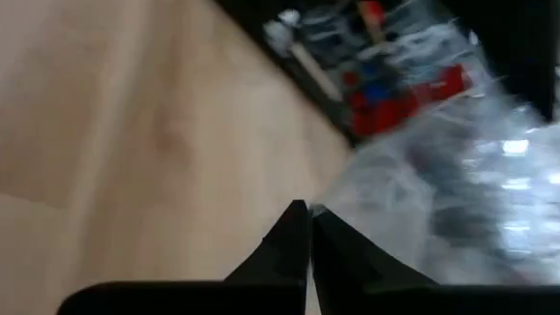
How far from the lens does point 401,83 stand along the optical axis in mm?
3115

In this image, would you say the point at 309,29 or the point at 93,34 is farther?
the point at 309,29

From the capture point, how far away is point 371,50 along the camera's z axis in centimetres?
335.5

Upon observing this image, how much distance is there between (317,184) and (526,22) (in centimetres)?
37.1

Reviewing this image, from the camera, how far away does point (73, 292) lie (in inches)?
5.85

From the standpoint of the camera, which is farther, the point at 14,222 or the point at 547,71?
the point at 14,222

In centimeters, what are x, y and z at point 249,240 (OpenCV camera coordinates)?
(-2.8, 7.4, 28.0)

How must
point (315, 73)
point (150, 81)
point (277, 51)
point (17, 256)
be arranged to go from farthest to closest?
point (315, 73), point (277, 51), point (150, 81), point (17, 256)

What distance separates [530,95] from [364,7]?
403.4cm

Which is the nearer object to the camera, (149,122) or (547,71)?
(547,71)

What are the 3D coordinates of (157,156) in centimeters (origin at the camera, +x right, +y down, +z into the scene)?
(-9.0, -0.1, 22.9)

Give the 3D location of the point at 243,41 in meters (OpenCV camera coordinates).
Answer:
(-0.052, -0.166, 0.448)

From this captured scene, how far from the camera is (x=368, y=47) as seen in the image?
337.9 centimetres

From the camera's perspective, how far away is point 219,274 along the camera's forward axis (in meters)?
0.233

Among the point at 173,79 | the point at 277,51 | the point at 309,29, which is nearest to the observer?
the point at 173,79

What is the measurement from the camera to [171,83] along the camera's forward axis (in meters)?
0.276

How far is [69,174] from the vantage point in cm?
17.0

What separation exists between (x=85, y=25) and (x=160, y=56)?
6.6cm

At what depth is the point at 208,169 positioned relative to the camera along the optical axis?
0.891ft

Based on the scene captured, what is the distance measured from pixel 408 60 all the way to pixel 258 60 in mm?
3124

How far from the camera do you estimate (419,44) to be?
3103 millimetres

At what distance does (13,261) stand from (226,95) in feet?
0.818

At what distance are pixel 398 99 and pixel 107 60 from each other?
3159 mm
